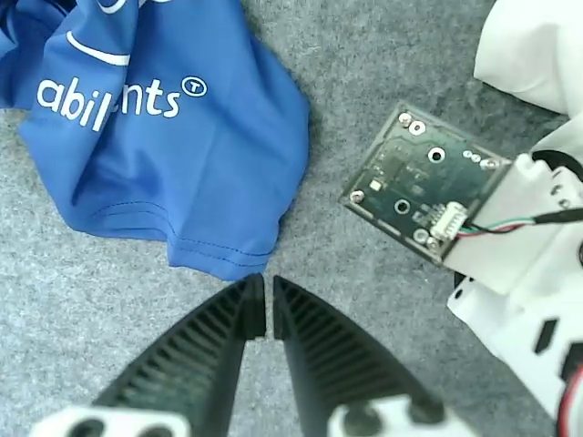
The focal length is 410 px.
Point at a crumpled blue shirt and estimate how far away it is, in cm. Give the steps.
Pixel: (174, 137)
Edges: (24, 140), (308, 140)
Size in pixels = 308 - 24 = 284 px
Actual size ≈ 13.8 cm
Depth = focal length * actual size / size in pixels = 410 * 13.8 / 284 = 19.9 cm
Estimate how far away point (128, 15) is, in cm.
18.6
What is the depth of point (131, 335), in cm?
25.9
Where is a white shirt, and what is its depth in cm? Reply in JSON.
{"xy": [537, 45], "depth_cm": 18.4}
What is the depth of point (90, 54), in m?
0.183
